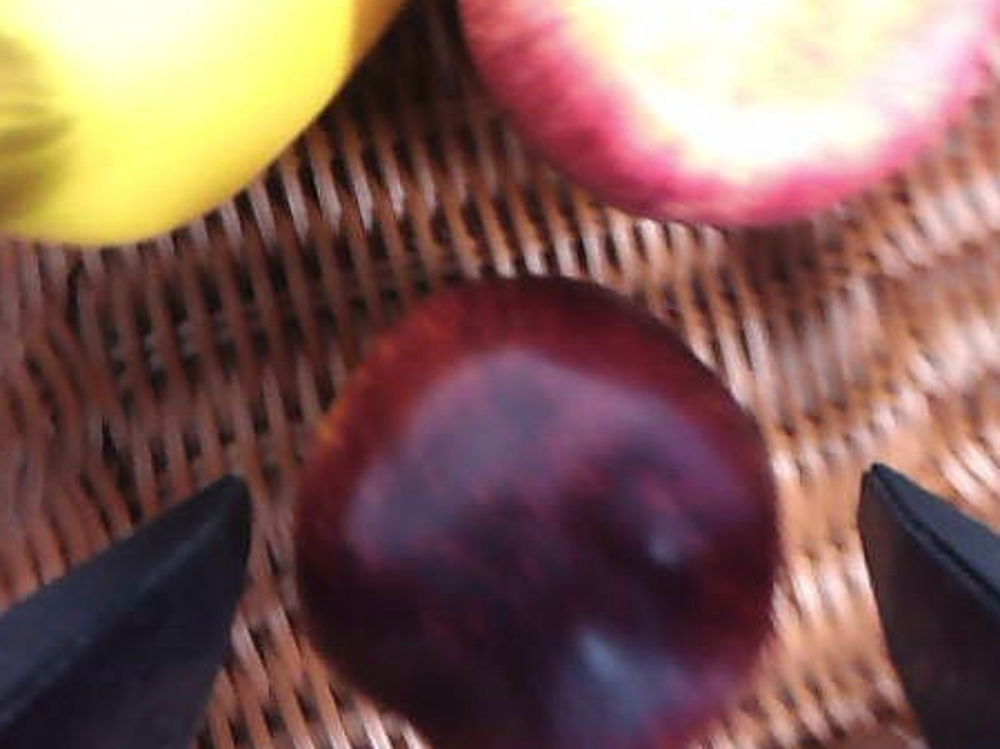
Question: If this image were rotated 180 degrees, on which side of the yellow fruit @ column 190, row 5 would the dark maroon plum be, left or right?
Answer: left

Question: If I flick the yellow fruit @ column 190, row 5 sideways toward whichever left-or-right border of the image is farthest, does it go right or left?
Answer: right

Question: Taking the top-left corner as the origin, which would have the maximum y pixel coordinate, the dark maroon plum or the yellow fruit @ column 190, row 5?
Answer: the dark maroon plum

